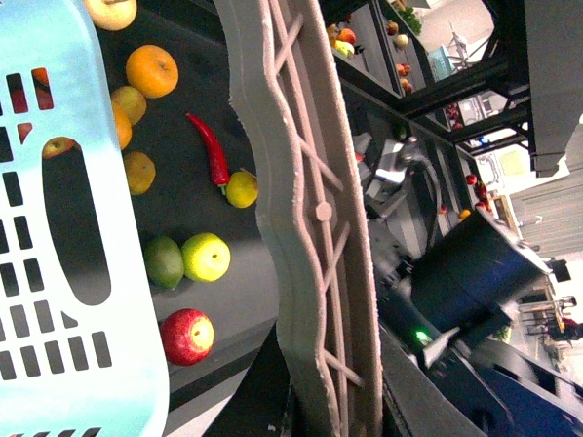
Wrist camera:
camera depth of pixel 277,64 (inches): 2.7
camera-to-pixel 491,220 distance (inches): 10.0
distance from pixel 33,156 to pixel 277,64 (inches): 9.5
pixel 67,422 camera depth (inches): 8.9
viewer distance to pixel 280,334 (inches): 2.7
